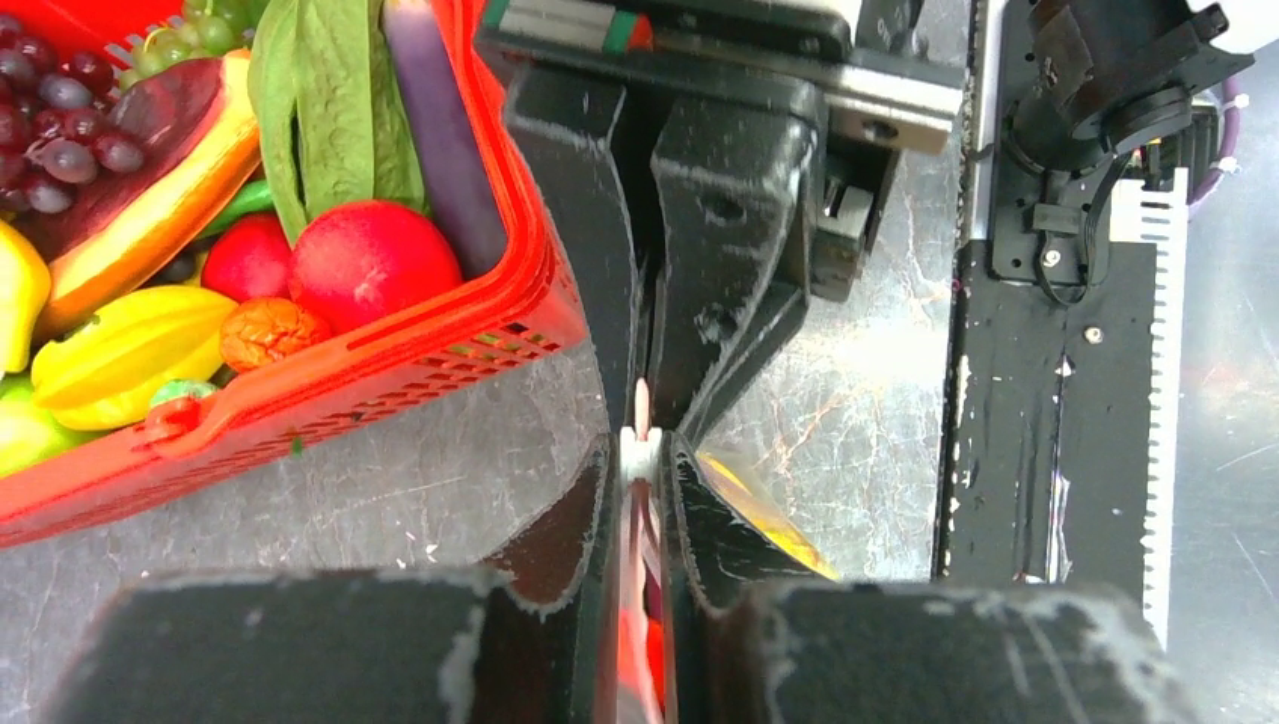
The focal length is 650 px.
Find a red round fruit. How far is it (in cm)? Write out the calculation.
Pixel: (374, 263)
Opposite edges: (289, 290), (438, 231)
Apparent size = √((438 − 289)² + (290 − 231)²) = 160 px
Real size ≈ 6.9 cm
Depth = focal length × real size / apparent size = 650 × 6.9 / 160 = 28.0 cm
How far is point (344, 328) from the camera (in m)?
0.278
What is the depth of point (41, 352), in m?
0.322
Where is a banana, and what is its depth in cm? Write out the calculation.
Pixel: (24, 272)
Opposite edges: (25, 239), (25, 368)
Apparent size = 368 − 239 = 129 px
Real size ≈ 6.6 cm
Depth = focal length × real size / apparent size = 650 × 6.6 / 129 = 33.3 cm
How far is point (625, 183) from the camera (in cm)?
11.1
